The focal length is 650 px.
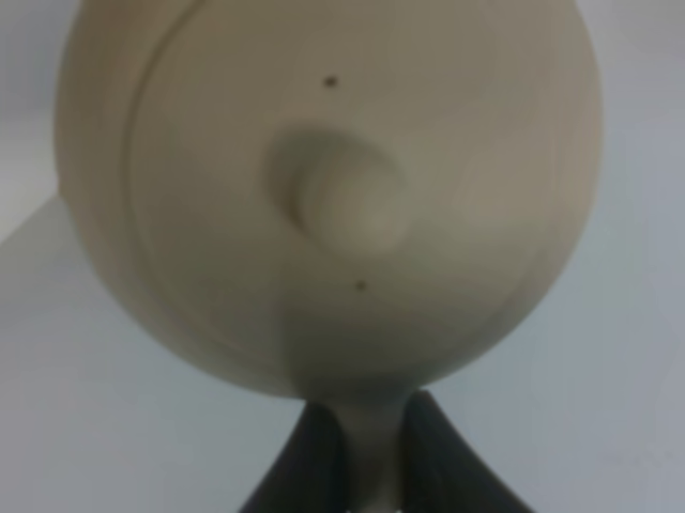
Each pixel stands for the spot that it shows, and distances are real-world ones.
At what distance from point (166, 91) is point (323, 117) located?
0.03m

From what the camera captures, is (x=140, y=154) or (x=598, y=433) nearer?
(x=140, y=154)

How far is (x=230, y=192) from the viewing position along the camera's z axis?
0.424ft

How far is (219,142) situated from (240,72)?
14mm

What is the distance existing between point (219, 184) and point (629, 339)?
0.16 meters

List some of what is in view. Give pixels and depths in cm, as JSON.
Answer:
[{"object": "teapot", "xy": [322, 159], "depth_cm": 12.7}]

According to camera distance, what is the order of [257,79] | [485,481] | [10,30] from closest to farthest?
1. [485,481]
2. [257,79]
3. [10,30]

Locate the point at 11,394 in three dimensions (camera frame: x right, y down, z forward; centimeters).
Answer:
(-11.5, 4.7, 22.6)

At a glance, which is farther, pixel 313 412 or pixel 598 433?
pixel 598 433

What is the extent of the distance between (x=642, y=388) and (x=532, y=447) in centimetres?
4.4

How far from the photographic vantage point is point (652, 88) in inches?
8.04

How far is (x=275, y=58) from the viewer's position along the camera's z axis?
12.6 cm

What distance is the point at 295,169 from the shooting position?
0.13 m

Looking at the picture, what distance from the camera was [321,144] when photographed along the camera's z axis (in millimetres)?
126

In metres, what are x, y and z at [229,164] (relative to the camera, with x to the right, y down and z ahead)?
(-0.023, -0.018, 0.128)

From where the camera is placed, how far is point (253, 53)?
0.13 meters

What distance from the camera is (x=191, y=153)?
0.13 m

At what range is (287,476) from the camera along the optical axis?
8.9 cm
